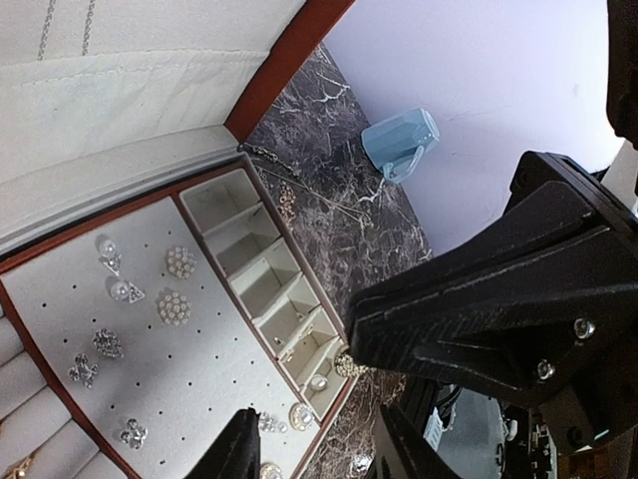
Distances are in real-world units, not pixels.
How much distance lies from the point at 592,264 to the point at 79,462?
0.543ft

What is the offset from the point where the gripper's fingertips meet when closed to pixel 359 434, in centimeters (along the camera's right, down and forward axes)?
(4.4, 13.1, 19.8)

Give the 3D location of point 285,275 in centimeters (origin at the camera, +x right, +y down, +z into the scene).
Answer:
(-1.6, 2.2, 21.5)

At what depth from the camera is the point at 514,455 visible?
250.1 cm

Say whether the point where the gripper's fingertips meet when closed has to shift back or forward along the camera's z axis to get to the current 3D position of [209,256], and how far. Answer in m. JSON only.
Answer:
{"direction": "forward", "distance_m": 0.067}

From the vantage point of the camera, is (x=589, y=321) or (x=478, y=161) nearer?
(x=589, y=321)

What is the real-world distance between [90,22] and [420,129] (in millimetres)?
476

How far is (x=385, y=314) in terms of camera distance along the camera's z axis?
75 millimetres

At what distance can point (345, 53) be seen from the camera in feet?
2.086

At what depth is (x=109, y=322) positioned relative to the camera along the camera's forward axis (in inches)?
4.33

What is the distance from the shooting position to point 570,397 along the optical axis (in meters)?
0.080

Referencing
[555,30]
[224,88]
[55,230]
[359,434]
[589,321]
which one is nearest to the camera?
[589,321]

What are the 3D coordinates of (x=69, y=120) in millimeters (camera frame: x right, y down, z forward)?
(-88, -44, 97)

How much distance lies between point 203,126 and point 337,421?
259 mm

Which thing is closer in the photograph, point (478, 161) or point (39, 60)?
point (39, 60)

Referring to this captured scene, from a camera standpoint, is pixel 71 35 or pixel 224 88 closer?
pixel 71 35

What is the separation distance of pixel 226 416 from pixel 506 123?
644 millimetres

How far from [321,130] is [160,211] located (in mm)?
328

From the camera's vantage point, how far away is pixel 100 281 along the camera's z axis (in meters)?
0.113

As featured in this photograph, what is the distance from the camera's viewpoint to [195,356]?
0.134 metres

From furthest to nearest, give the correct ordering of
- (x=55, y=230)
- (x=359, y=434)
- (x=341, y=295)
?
(x=341, y=295) > (x=359, y=434) > (x=55, y=230)

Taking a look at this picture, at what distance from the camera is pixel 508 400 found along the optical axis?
9.1 centimetres

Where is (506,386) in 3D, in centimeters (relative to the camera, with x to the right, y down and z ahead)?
(6.0, 4.5, 8.7)

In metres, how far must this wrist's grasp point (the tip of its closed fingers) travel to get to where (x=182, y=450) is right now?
0.064

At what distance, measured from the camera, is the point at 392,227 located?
51.0 cm

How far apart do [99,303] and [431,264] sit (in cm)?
11.3

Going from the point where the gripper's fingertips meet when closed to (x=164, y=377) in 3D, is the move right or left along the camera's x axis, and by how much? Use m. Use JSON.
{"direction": "left", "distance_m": 0.060}
